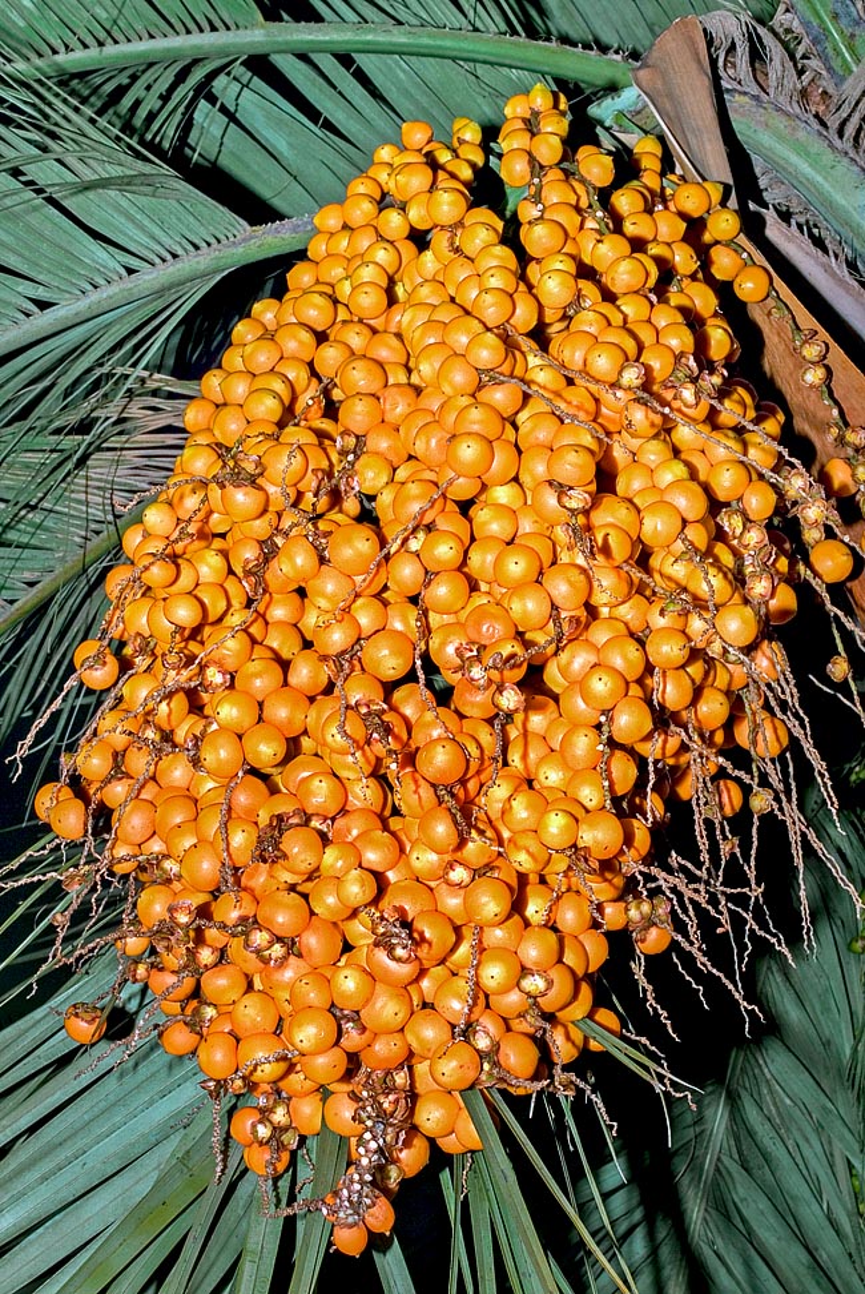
Quick check: width of the pindo palm fruit?
=> Just about 15.0 in.
What's the overall length of the pindo palm fruit?
=> close to 22.0 in
What's the distance from my viewpoint to the pindo palm fruit?
=> Approximately 32.9 in.
